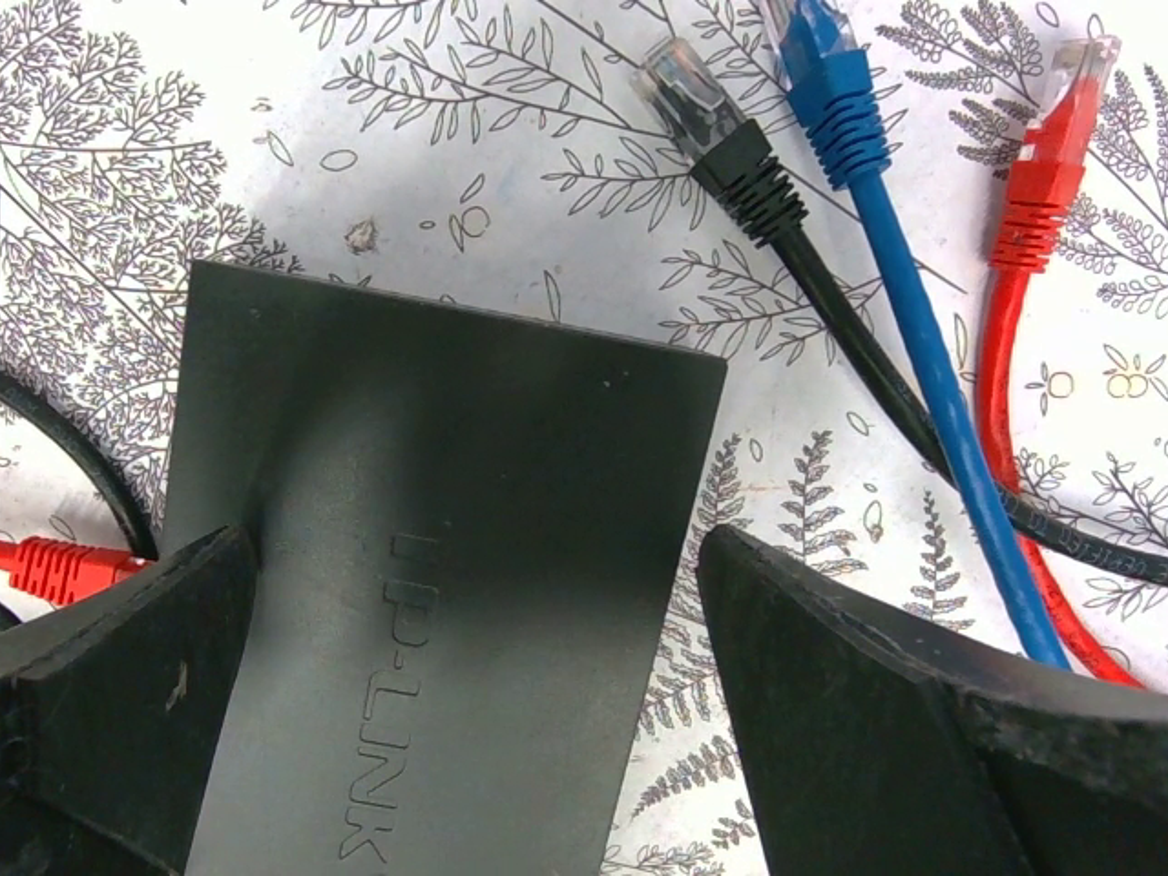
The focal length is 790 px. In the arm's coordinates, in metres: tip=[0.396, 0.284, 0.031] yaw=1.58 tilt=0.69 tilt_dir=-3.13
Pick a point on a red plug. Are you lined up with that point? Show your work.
Red plug: at (1050, 165)
Where the gripper would land if lowered vertically: (475, 539)
Gap right in the image ≈ 0.110 m
Gap up in the image ≈ 0.070 m
Image right, in the arm's axes = (cos(yaw), sin(yaw)) = (cos(1.58), sin(1.58)) = (-0.009, 1.000)
Image up, in the arm's axes = (-sin(yaw), cos(yaw)) = (-1.000, -0.009)
Move = gap right * image right + gap up * image up = 0.110 * (-0.009, 1.000) + 0.070 * (-1.000, -0.009) = (-0.071, 0.109) m
New position = tip + move = (0.396, 0.284) + (-0.071, 0.109) = (0.325, 0.393) m
Length of the move = sqrt((-0.071)^2 + 0.109^2) = 0.130 m
Lined up (within 0.02 m)? 0.130 >= 0.02, so no
